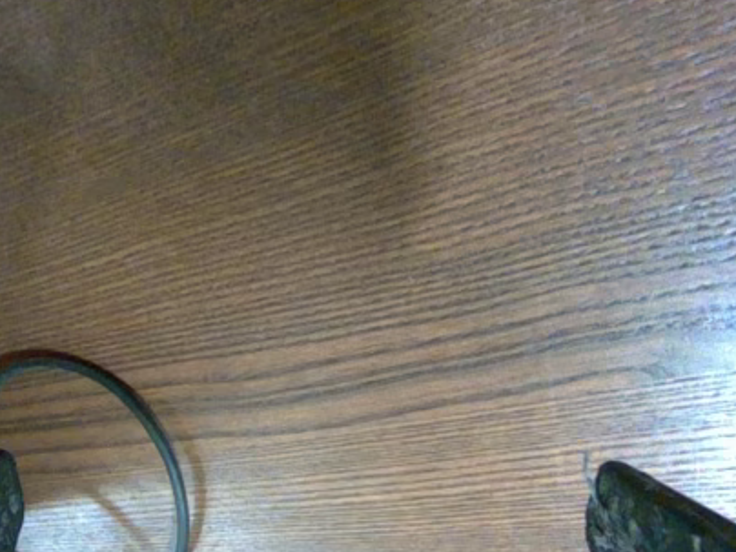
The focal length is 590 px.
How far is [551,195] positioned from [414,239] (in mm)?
34

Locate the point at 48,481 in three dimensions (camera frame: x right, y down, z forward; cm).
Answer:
(-12.4, 8.0, 21.9)

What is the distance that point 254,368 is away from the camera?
17.9cm

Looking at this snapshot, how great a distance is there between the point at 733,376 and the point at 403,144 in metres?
0.096

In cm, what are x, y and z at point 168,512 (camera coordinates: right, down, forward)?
(-7.2, 8.6, 20.9)

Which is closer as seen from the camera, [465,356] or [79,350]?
[465,356]

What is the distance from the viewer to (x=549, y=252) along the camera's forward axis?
148mm

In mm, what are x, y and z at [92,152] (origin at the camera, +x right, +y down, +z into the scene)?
(-81, -37, 167)

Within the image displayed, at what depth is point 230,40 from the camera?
14.7 cm

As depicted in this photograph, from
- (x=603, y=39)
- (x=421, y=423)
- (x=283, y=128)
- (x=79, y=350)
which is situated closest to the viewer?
(x=603, y=39)

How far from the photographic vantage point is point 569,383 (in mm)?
159

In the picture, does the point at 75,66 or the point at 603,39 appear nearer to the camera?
the point at 603,39

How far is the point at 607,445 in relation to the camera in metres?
0.162

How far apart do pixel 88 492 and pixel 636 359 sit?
19.3cm

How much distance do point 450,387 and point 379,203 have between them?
5.5 centimetres

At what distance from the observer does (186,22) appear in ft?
0.486

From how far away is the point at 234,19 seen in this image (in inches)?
5.72

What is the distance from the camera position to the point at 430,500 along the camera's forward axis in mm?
181

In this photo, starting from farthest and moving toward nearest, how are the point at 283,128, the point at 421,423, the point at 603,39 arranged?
the point at 421,423 > the point at 283,128 > the point at 603,39

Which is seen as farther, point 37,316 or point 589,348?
point 37,316

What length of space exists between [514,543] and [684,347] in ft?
0.249

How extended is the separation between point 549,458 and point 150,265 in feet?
0.418

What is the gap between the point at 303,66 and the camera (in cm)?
14.6
